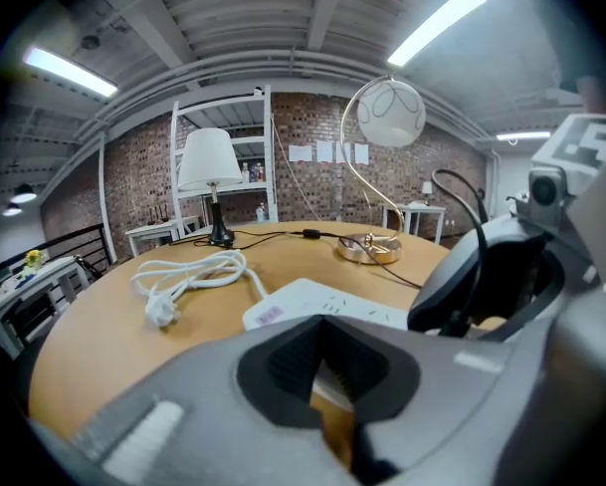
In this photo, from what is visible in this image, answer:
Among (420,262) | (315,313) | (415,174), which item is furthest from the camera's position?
(415,174)

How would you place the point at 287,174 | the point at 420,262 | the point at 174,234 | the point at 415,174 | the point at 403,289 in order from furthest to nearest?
1. the point at 415,174
2. the point at 287,174
3. the point at 174,234
4. the point at 420,262
5. the point at 403,289

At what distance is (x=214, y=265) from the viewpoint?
283 millimetres

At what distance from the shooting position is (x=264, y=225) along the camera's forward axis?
73.3 centimetres

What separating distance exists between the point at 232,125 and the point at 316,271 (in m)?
1.952

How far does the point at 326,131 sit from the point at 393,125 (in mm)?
1813

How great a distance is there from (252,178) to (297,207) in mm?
669

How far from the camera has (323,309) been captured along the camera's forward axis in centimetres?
12.6

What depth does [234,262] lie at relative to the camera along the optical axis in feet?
0.806

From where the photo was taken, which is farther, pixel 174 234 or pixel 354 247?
pixel 174 234

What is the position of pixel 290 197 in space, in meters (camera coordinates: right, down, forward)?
(-0.159, -0.548, 1.763)

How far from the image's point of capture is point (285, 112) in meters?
1.427

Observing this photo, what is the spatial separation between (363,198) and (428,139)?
67.31 inches

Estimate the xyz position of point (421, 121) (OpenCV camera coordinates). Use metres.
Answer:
(0.188, -0.198, 0.158)

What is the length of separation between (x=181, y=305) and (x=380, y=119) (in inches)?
16.26

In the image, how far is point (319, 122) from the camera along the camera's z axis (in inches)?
59.80

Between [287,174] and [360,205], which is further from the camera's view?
[360,205]

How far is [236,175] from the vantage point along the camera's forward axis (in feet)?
1.347

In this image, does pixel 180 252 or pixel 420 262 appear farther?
pixel 180 252

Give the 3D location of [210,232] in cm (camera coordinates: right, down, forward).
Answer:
(-84.2, -9.4, 125.0)

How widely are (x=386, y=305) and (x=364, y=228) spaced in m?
0.460

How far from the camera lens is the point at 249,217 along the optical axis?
1.740m

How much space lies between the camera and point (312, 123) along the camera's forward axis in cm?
151.5
